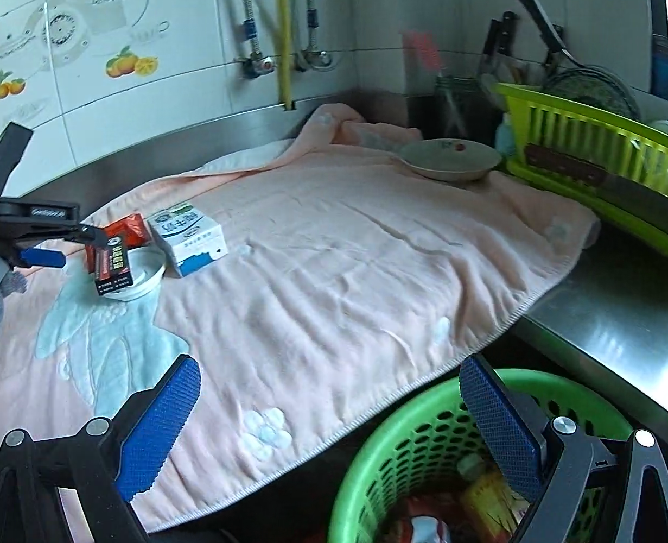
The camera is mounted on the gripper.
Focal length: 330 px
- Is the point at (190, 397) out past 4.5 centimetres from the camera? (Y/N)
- Y
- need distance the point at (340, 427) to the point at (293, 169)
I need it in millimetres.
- 465 millimetres
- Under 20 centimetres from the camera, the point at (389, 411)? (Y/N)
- N
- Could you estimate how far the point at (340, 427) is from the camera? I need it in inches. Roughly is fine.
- 10 inches
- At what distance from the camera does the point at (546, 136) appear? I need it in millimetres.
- 356 millimetres
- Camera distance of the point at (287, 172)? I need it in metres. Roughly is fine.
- 0.57 metres
